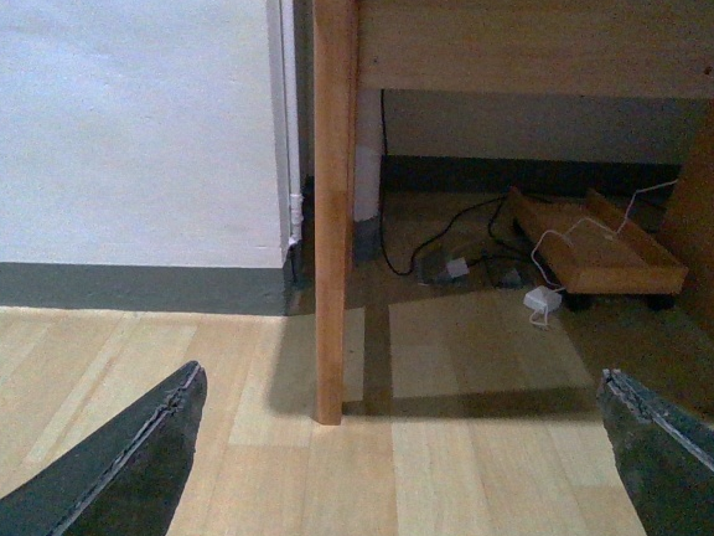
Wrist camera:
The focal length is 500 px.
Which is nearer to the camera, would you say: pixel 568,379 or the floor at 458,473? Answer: floor at 458,473
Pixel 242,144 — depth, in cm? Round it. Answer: 83
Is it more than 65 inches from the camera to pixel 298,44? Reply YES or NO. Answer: NO.
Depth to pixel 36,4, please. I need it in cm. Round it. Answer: 71
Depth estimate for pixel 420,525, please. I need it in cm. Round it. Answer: 61
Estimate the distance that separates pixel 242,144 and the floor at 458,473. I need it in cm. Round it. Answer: 61
